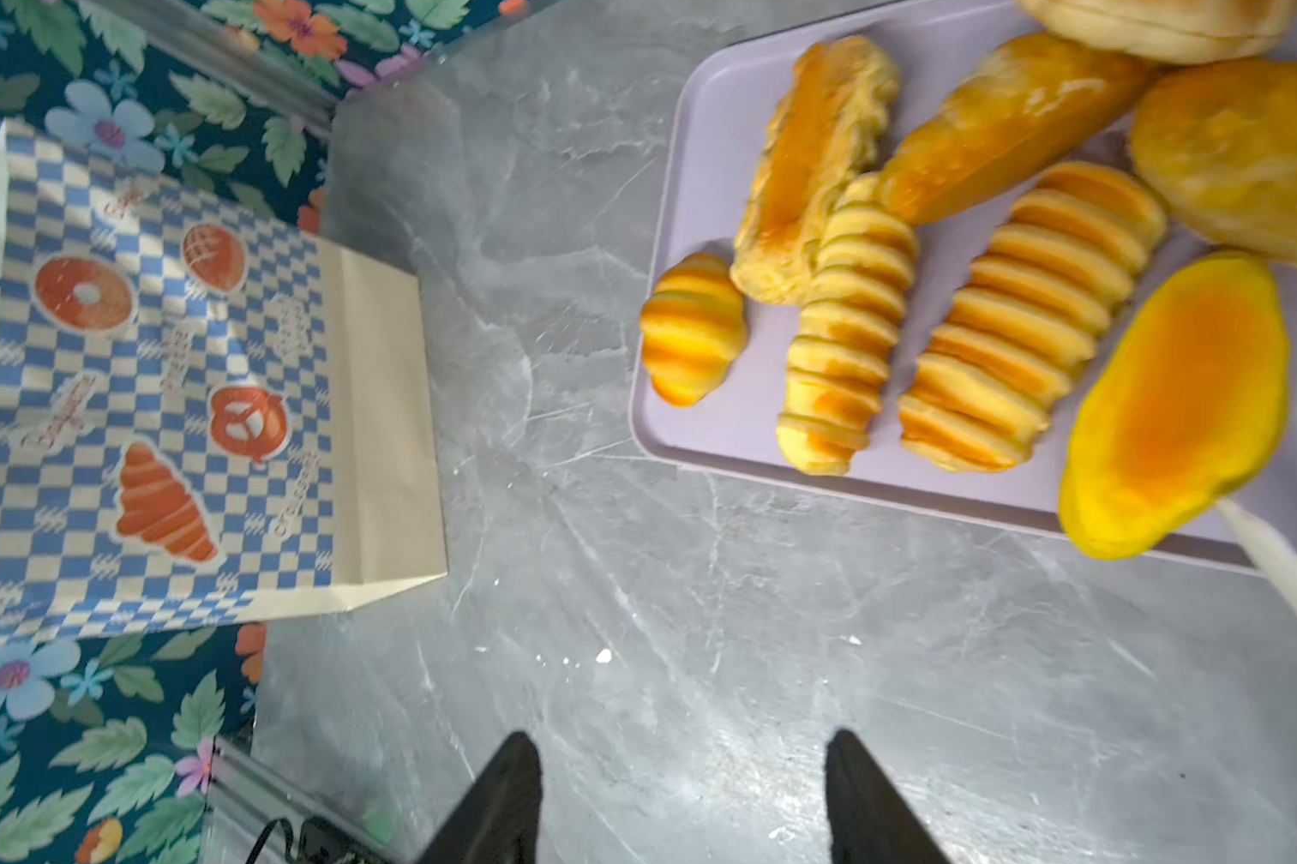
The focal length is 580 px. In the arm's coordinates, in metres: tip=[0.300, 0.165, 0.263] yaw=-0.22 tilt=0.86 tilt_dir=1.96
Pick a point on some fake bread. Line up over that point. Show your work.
Fake bread: pixel (1025, 316)
Where the gripper would land: (934, 618)
Error right in the image ≈ 0.055 m
Error up in the image ≈ 0.129 m
Image right, in the arm's axes = (cos(yaw), sin(yaw)) = (cos(-0.22), sin(-0.22)) = (0.976, -0.218)
Image up, in the arm's axes = (-sin(yaw), cos(yaw)) = (0.218, 0.976)
Move = error right × image right + error up × image up = 0.055 × (0.976, -0.218) + 0.129 × (0.218, 0.976) = (0.082, 0.114) m
New position = tip + move = (0.300, 0.165) + (0.082, 0.114) = (0.382, 0.279) m
Length of the move = √(0.082² + 0.114²) = 0.140 m
Lined up before moving (within 0.02 m)? 0.140 ≥ 0.02, so no
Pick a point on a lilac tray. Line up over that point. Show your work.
Lilac tray: pixel (704, 112)
Where the gripper would land: (934, 618)
Error right in the image ≈ -0.124 m
Error up in the image ≈ 0.324 m
Image right, in the arm's axes = (cos(yaw), sin(yaw)) = (cos(-0.22), sin(-0.22)) = (0.976, -0.218)
Image up, in the arm's axes = (-sin(yaw), cos(yaw)) = (0.218, 0.976)
Move = error right × image right + error up × image up = -0.124 × (0.976, -0.218) + 0.324 × (0.218, 0.976) = (-0.050, 0.343) m
New position = tip + move = (0.300, 0.165) + (-0.050, 0.343) = (0.250, 0.508) m
Length of the move = √((-0.050)² + 0.343²) = 0.347 m
Lined up before moving (within 0.02 m)? 0.347 ≥ 0.02, so no
